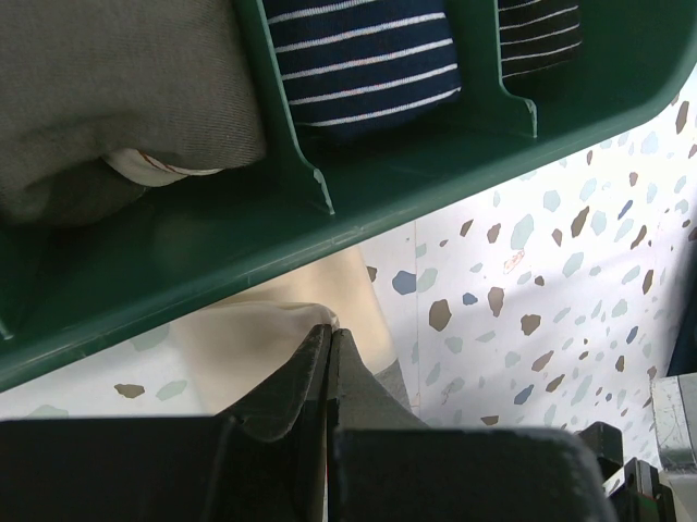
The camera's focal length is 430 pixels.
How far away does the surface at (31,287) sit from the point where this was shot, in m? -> 0.080 m
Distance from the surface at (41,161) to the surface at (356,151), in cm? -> 7.3 cm
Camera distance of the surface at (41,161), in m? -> 0.073 m
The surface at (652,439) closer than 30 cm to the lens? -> No
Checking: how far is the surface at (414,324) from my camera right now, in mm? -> 217 mm
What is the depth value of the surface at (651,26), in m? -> 0.122 m
